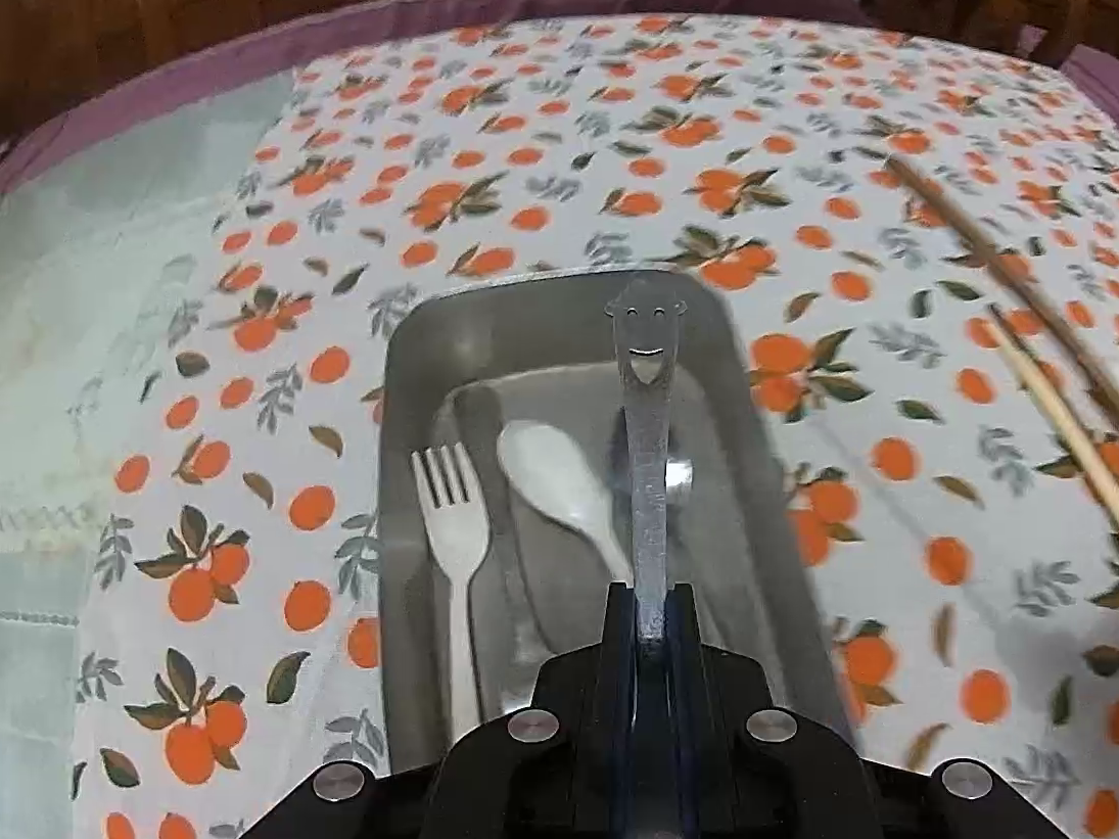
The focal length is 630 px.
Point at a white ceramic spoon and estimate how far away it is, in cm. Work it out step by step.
Location: (541, 459)
Edge pixels: (553, 519), (596, 476)
Size in pixels = sqrt((596 - 553)^2 + (519 - 476)^2) = 61 px
True size: about 2.2 cm
Depth = focal length * true size / size in pixels = 630 * 2.2 / 61 = 22.7 cm
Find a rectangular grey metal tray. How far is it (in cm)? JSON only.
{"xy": [535, 339], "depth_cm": 25.0}
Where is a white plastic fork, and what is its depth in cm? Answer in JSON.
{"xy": [445, 477], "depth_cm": 22.0}
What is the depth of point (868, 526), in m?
0.236
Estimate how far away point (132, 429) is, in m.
0.247
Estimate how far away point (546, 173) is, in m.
0.349
